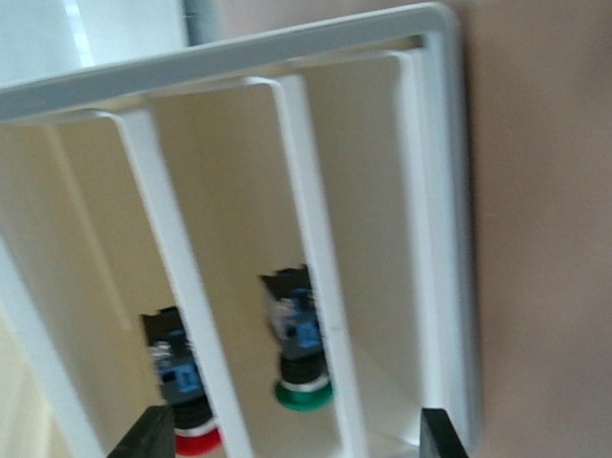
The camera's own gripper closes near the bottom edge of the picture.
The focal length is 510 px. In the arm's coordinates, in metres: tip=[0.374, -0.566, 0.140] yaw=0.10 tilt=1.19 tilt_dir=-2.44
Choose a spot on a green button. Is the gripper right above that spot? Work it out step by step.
Green button: at (301, 390)
Going straight down, the gripper lands at: (606, 303)
Gap right in the picture ≈ -0.084 m
Gap up in the picture ≈ -0.089 m
Picture right, in the arm's axes = (cos(yaw), sin(yaw)) = (cos(0.10), sin(0.10)) = (0.995, 0.100)
Picture up, in the arm's axes = (-sin(yaw), cos(yaw)) = (-0.100, 0.995)
Move = gap right × picture right + gap up × picture up = -0.084 × (0.995, 0.100) + (-0.089) × (-0.100, 0.995) = (-0.075, -0.097) m
New position = tip + move = (0.374, -0.566) + (-0.075, -0.097) = (0.299, -0.663) m
Distance to move = √((-0.075)² + (-0.097)²) = 0.123 m
Lined up (within 0.02 m)? 0.123 ≥ 0.02, so no
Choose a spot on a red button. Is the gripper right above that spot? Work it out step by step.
Red button: at (198, 442)
Going straight down, the gripper lands at: (606, 303)
Gap right in the picture ≈ -0.084 m
Gap up in the picture ≈ -0.099 m
Picture right, in the arm's axes = (cos(yaw), sin(yaw)) = (cos(0.10), sin(0.10)) = (0.995, 0.100)
Picture up, in the arm's axes = (-sin(yaw), cos(yaw)) = (-0.100, 0.995)
Move = gap right × picture right + gap up × picture up = -0.084 × (0.995, 0.100) + (-0.099) × (-0.100, 0.995) = (-0.074, -0.107) m
New position = tip + move = (0.374, -0.566) + (-0.074, -0.107) = (0.300, -0.673) m
Distance to move = √((-0.074)² + (-0.107)²) = 0.130 m
Lined up (within 0.02 m)? 0.130 ≥ 0.02, so no
